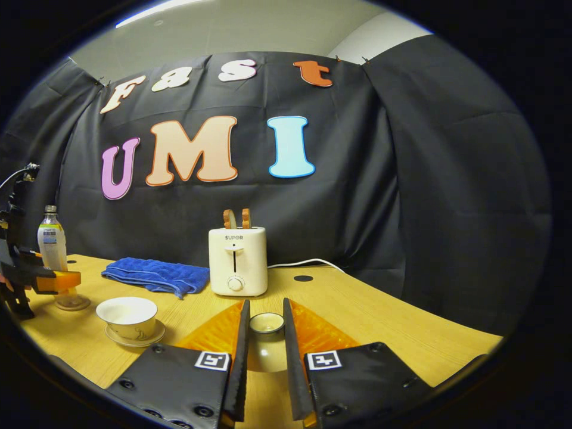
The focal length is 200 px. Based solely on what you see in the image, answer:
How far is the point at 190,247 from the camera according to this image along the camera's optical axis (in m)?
0.660

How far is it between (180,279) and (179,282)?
1.4cm

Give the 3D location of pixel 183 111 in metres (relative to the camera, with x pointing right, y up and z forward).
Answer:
(-0.441, 0.532, 0.647)

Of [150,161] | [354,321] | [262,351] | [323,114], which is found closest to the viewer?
[262,351]

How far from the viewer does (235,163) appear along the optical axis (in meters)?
0.686

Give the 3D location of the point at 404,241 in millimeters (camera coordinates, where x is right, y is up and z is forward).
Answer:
(426, -103, 581)

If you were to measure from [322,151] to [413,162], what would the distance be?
1.148 ft

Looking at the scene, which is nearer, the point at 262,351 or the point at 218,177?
the point at 262,351

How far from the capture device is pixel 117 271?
1.193 ft

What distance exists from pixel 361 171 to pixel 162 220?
2.587ft

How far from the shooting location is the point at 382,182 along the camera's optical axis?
0.626 metres

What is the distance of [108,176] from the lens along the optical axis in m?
0.578

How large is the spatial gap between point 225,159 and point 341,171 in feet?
1.417

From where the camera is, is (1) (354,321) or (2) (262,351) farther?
(1) (354,321)

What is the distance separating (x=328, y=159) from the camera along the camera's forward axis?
67.6cm

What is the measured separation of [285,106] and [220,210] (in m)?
0.583

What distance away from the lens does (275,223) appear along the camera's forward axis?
66.8cm

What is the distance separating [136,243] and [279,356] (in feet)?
2.663

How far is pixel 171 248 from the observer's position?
0.646m

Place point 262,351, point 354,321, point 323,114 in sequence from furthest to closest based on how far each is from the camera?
point 323,114
point 354,321
point 262,351

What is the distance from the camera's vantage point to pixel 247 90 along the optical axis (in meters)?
0.709

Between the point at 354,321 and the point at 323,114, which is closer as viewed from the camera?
the point at 354,321

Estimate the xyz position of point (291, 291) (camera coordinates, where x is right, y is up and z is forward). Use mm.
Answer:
(17, -213, 436)
